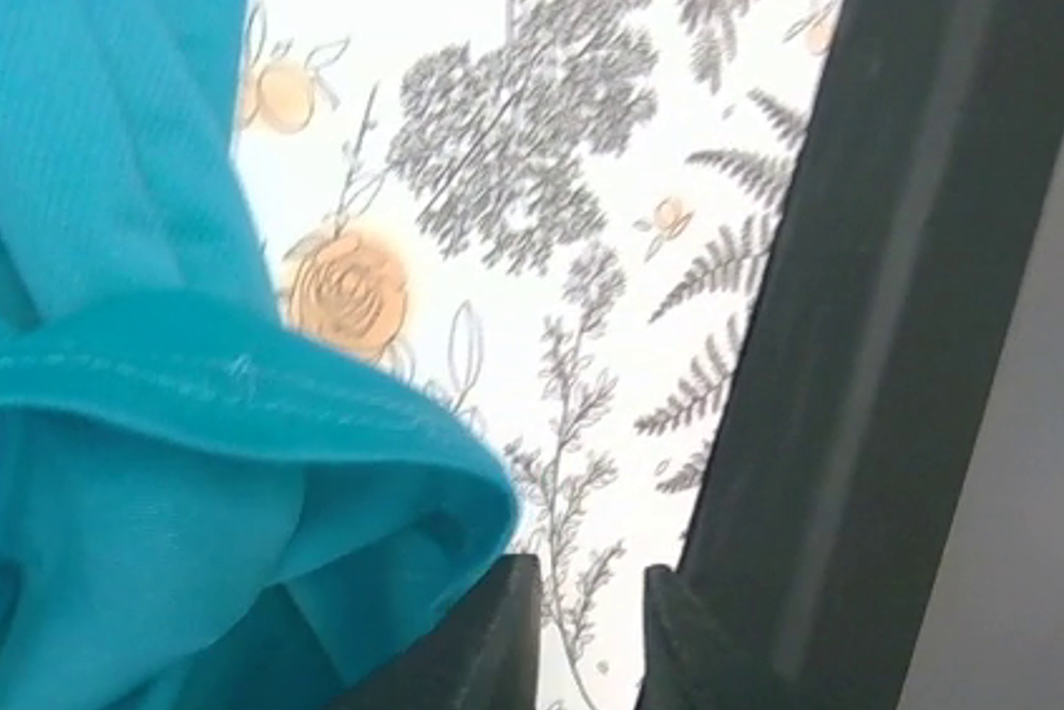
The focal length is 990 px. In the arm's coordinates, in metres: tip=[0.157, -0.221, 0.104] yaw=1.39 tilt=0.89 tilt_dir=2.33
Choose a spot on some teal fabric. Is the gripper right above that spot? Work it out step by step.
Teal fabric: pixel (116, 514)
Where the gripper would land: (420, 508)
Offset right in the image: about -0.054 m
Offset up in the image: about 0.006 m
Image right, in the arm's axes = (cos(yaw), sin(yaw)) = (cos(1.39), sin(1.39)) = (0.180, 0.984)
Image up, in the arm's axes = (-sin(yaw), cos(yaw)) = (-0.984, 0.180)
Move = offset right * image right + offset up * image up = -0.054 * (0.180, 0.984) + 0.006 * (-0.984, 0.180) = (-0.016, -0.052) m
Target = tip + move = (0.157, -0.221) + (-0.016, -0.052) = (0.141, -0.273) m
Distance to move = sqrt((-0.016)^2 + (-0.052)^2) = 0.054 m
Lined up (within 0.02 m)? 0.054 >= 0.02, so no
